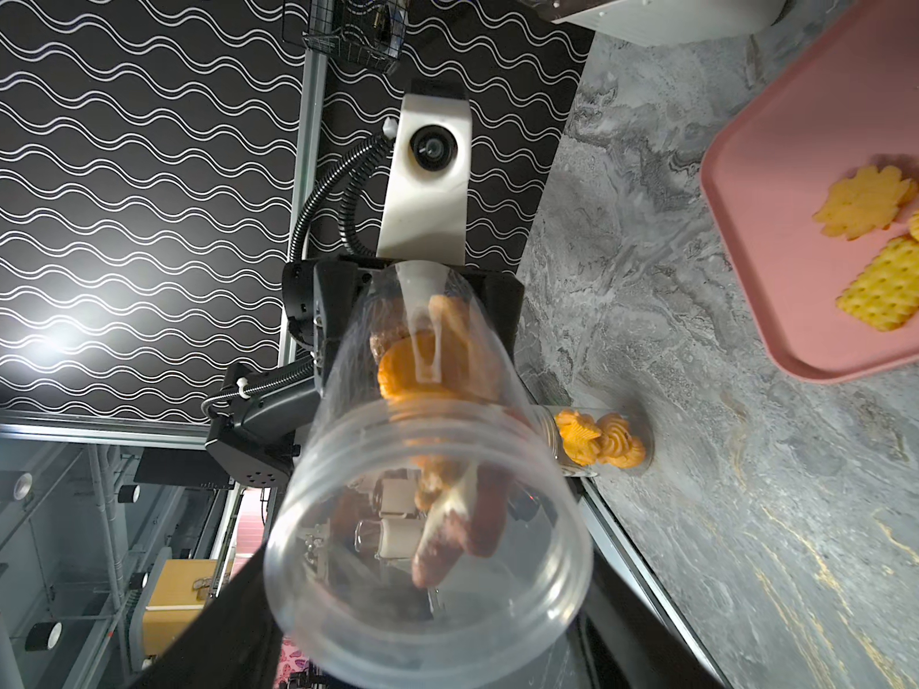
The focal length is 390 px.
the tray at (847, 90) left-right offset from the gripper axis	0.287 meters right
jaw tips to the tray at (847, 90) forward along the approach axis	0.247 meters
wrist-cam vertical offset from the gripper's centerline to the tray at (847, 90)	0.111 meters up
